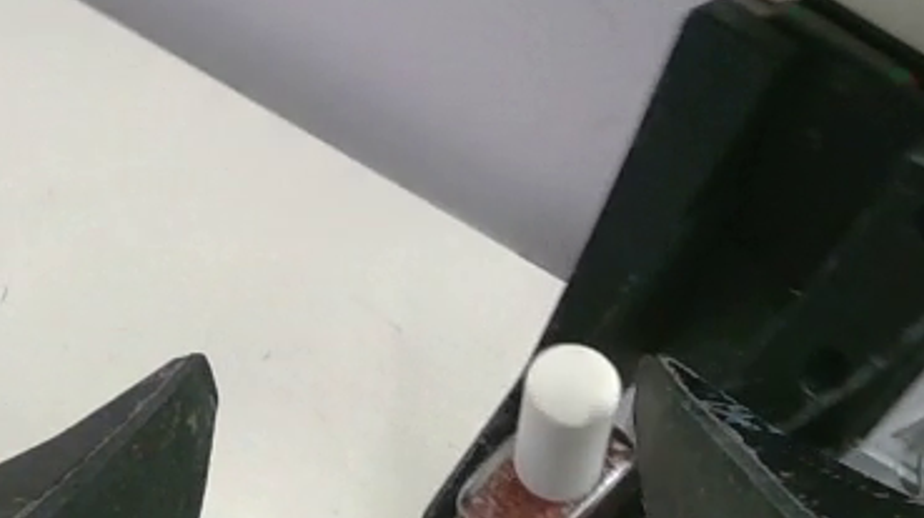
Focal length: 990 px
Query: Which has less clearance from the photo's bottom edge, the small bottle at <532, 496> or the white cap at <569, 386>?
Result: the small bottle
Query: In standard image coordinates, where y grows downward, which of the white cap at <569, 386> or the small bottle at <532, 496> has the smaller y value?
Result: the white cap
